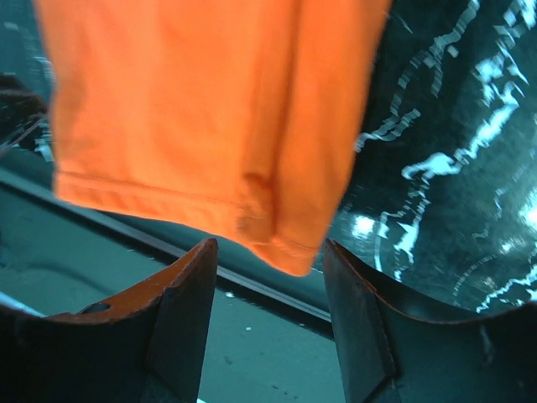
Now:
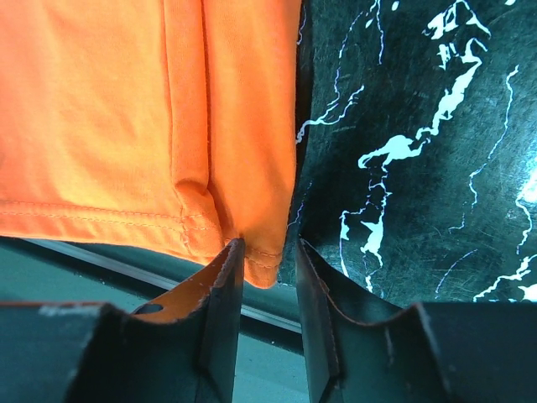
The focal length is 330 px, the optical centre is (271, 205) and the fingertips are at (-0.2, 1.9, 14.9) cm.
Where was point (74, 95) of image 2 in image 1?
[167, 91]
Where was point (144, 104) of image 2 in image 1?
[229, 106]
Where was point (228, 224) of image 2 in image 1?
[280, 215]
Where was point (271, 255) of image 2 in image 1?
[308, 248]
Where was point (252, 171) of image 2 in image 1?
[311, 172]
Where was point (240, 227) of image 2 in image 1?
[290, 219]
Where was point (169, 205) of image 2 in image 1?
[233, 193]
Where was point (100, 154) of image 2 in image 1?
[180, 143]
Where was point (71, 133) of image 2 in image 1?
[158, 124]
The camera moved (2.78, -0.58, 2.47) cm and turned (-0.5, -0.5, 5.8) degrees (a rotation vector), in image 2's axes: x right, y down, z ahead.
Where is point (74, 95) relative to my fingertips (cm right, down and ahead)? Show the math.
Match in image 1: (167, 91)
Lens distortion: small
Without the rotation = (167, 91) rotated by (0.5, 0.5, -5.8) degrees = (159, 99)
Shift in x = 159 - 74 = 85 px
Pixels from centre = 159 - 271 = -112 px
Depth = (focal length * move right - pixels from centre * move ahead) / shift = (330 * 2.78 - (-112) * 2.47) / 85 = (917.4 - (-276.64)) / 85 = 1194.04 / 85 = 14.0 cm
Right of the camera = (x - centre x) * depth / focal length = (74 - 271) * 14.0 / 330 = -8.4 cm
Down from the camera = (y - centre y) * depth / focal length = (95 - 205) * 14.0 / 330 = -4.7 cm
From the fingertips = (right, down, depth) - fingertips = (-8.4, -4.7, 14.0) - (-0.2, 1.9, 14.9) = (-8.2, -6.6, -0.9) cm
Between the fingers? no
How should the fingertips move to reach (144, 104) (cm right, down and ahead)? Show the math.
Match in image 1: (229, 106)
Lens distortion: small
Without the rotation = (229, 106) rotated by (0.5, 0.5, -5.8) degrees = (222, 108)
Shift in x = 222 - 144 = 78 px
Pixels from centre = 222 - 271 = -49 px
Depth = (focal length * move right - pixels from centre * move ahead) / shift = (330 * 2.78 - (-49) * 2.47) / 78 = (917.4 - (-121.03)) / 78 = 1038.43 / 78 = 13.3 cm
Right of the camera = (x - centre x) * depth / focal length = (144 - 271) * 13.3 / 330 = -5.1 cm
Down from the camera = (y - centre y) * depth / focal length = (104 - 205) * 13.3 / 330 = -4.1 cm
From the fingertips = (right, down, depth) - fingertips = (-5.1, -4.1, 13.3) - (-0.2, 1.9, 14.9) = (-4.9, -6.0, -1.6) cm
Between the fingers? no
